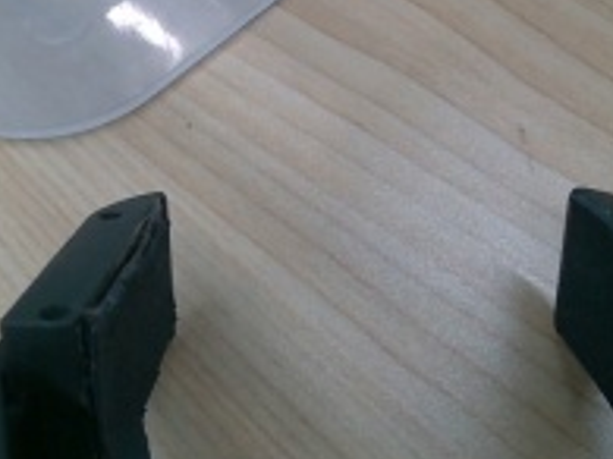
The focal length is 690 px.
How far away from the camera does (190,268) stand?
0.373ft

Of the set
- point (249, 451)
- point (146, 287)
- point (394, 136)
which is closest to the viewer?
point (146, 287)

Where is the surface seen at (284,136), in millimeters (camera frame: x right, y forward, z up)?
(-4, 125, 17)

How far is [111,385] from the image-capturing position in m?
0.069

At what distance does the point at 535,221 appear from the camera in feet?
0.383

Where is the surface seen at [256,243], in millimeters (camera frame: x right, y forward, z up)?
(-8, 116, -2)

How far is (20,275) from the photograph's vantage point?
11.3 cm

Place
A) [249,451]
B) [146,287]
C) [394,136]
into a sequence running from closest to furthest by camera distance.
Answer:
1. [146,287]
2. [249,451]
3. [394,136]

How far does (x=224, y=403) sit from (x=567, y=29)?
0.322 feet

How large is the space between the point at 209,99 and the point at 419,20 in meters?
0.046

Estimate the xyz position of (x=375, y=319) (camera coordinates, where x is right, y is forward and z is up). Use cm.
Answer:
(1.1, 10.9, -1.4)

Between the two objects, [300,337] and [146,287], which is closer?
[146,287]

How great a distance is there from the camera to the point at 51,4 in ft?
0.459

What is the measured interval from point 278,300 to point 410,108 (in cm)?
4.5

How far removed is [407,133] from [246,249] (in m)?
0.037

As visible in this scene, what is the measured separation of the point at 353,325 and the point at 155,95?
5.8 centimetres

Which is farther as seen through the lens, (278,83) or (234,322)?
(278,83)

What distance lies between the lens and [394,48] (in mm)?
134

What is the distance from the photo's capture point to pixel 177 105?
0.421ft

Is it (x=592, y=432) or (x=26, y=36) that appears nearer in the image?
(x=592, y=432)

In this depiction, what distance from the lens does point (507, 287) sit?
111 mm

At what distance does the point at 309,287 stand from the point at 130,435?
4.4cm

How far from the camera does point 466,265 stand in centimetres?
11.3
